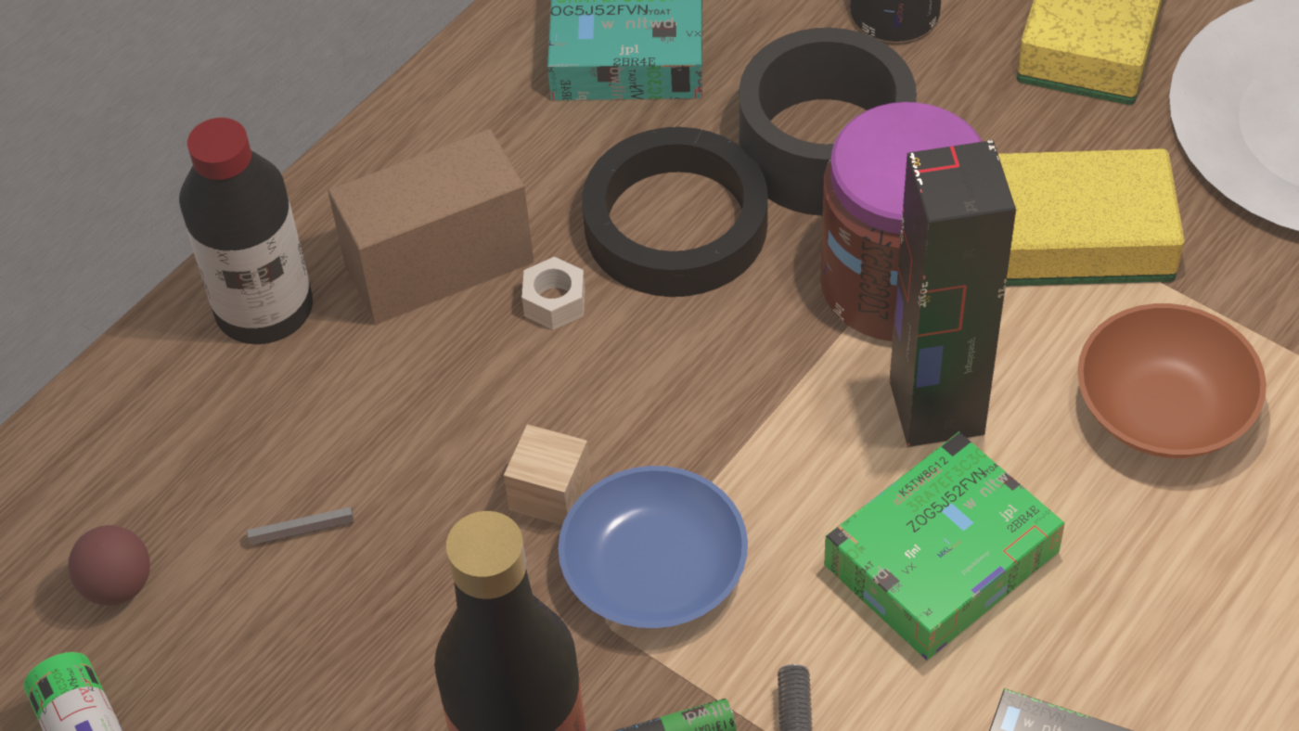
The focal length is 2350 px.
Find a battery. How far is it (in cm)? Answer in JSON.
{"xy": [69, 696], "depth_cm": 111.1}
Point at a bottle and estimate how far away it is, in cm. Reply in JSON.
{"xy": [503, 639], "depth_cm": 95.0}
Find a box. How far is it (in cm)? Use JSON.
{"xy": [943, 545], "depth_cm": 114.5}
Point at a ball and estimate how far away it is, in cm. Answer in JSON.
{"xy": [109, 565], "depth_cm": 114.8}
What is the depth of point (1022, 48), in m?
1.337
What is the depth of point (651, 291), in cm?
127.7
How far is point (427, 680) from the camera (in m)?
1.146
